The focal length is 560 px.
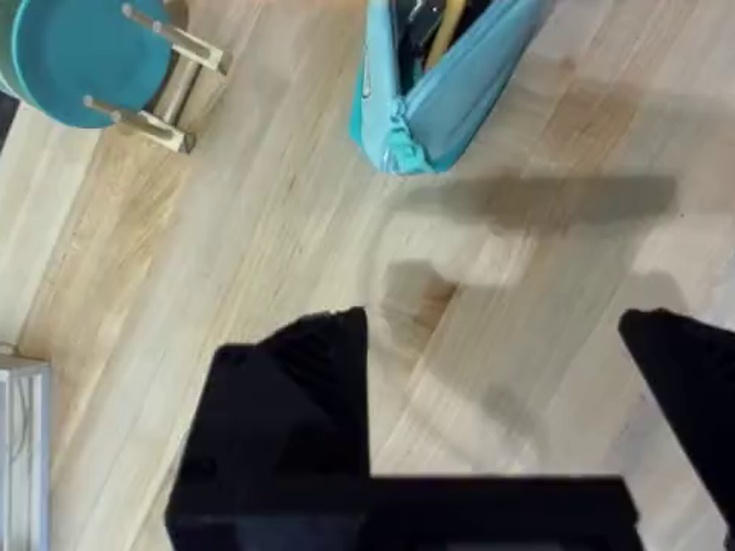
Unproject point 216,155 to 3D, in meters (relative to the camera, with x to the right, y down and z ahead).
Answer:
(-0.118, -0.094, 0.438)

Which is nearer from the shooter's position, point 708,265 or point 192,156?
point 708,265

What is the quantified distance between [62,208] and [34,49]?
6.41 inches

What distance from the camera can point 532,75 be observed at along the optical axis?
373 mm

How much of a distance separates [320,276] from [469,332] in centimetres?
11.7

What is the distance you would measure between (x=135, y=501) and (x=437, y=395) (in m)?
0.277

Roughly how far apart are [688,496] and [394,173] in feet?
0.925

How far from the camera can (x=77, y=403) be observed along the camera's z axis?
0.482m

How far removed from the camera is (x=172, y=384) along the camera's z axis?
456 mm

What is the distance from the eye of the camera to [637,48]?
35.6cm

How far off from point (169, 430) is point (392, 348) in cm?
20.4

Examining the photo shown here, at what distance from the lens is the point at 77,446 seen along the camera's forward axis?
1.588 feet

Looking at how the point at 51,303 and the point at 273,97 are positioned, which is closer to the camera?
the point at 273,97

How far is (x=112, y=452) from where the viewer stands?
0.475m

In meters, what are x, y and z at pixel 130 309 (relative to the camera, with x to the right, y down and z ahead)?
(-0.197, 0.029, 0.464)

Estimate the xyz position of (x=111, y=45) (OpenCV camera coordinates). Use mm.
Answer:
(-178, -160, 389)

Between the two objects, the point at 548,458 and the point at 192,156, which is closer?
the point at 548,458

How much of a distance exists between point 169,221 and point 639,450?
384 mm

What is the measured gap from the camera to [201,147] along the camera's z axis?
0.441 m

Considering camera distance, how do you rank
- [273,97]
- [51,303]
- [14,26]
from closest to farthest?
1. [14,26]
2. [273,97]
3. [51,303]

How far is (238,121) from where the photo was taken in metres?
0.432

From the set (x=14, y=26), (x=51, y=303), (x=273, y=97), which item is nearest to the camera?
(x=14, y=26)

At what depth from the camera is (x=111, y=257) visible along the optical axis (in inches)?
18.40
